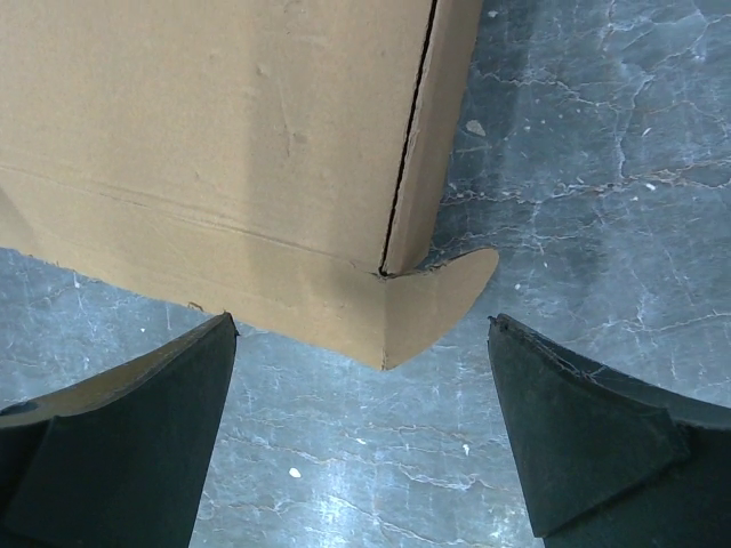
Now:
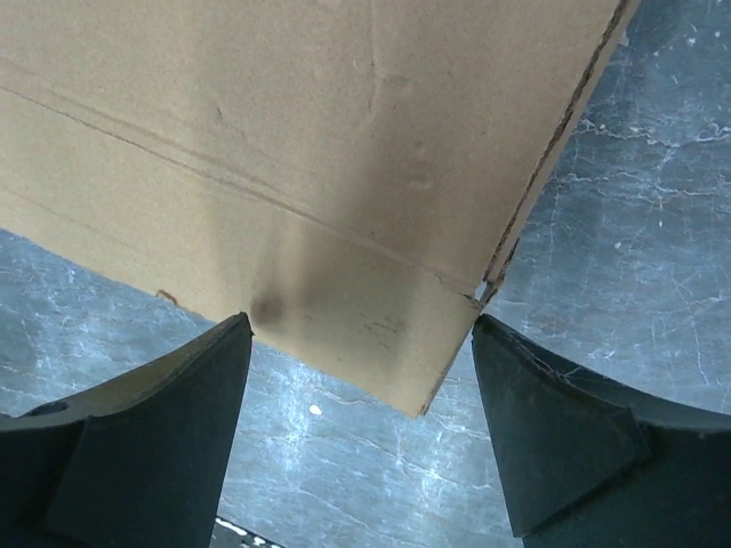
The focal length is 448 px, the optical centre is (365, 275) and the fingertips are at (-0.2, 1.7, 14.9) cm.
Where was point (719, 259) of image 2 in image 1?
[599, 289]
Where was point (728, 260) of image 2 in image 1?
[606, 290]
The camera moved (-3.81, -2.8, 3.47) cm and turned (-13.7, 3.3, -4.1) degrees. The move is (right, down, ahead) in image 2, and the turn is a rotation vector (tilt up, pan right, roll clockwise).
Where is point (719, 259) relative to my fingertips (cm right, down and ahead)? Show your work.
Match in image 1: (599, 289)
Lens distortion: small
Without the rotation = (599, 289) rotated by (13.7, -3.3, 4.1) degrees = (573, 198)
Disparity in x = 573 - 719 = -146 px
Pixels from centre = 573 - 365 = 208 px
Depth = (focal length * move right - pixels from centre * move ahead) / disparity = (448 * (-3.81) - 208 * 3.47) / (-146) = (-1706.88 - 721.76) / (-146) = -2428.64 / (-146) = 16.6 cm
Right of the camera ~ 13.3 cm
Down from the camera ~ -0.6 cm
Offset = (right, down, depth) - fingertips = (13.3, -0.6, 16.6) - (-0.2, 1.7, 14.9) = (13.5, -2.3, 1.7) cm
Would closing now pinch that exact spot? no
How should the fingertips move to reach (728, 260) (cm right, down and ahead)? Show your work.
Match in image 1: (606, 290)
Lens distortion: small
Without the rotation = (606, 290) rotated by (13.7, -3.3, 4.1) degrees = (579, 199)
Disparity in x = 579 - 728 = -149 px
Pixels from centre = 579 - 365 = 214 px
Depth = (focal length * move right - pixels from centre * move ahead) / disparity = (448 * (-3.81) - 214 * 3.47) / (-149) = (-1706.88 - 742.58) / (-149) = -2449.46 / (-149) = 16.4 cm
Right of the camera ~ 13.5 cm
Down from the camera ~ -0.5 cm
Offset = (right, down, depth) - fingertips = (13.5, -0.5, 16.4) - (-0.2, 1.7, 14.9) = (13.7, -2.2, 1.5) cm
Would closing now pinch that exact spot? no
